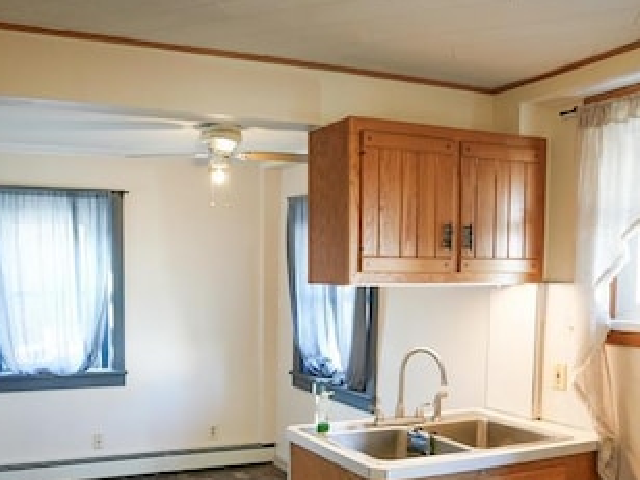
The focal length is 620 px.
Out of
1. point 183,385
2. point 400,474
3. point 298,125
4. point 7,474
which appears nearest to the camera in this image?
point 400,474

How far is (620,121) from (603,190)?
0.27 metres

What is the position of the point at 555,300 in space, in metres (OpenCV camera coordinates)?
(1.05, 0.30, 3.07)

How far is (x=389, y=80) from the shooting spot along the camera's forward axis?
298 centimetres

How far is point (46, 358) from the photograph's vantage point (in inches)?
172

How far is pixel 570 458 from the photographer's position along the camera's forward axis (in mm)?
2704

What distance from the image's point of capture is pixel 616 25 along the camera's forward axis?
250cm

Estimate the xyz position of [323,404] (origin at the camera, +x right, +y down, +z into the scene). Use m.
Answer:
(0.01, 0.75, 2.80)

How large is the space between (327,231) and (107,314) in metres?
2.62

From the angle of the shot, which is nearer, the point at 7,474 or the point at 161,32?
the point at 161,32

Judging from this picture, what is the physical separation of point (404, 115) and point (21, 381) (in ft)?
10.7

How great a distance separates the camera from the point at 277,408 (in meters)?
5.24

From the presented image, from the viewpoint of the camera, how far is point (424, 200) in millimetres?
2755

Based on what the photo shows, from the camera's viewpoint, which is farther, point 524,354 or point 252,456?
point 252,456

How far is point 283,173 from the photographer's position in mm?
5220

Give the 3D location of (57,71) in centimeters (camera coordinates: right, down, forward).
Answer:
(-96, -61, 222)

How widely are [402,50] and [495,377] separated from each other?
5.29 ft

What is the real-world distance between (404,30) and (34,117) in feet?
6.82

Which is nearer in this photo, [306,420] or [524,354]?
[524,354]

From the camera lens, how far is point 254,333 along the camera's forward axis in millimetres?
5202

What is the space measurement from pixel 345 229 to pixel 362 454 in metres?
0.93

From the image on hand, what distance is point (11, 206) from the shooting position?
4261 mm

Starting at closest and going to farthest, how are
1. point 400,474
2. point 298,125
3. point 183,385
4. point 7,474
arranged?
1. point 400,474
2. point 298,125
3. point 7,474
4. point 183,385
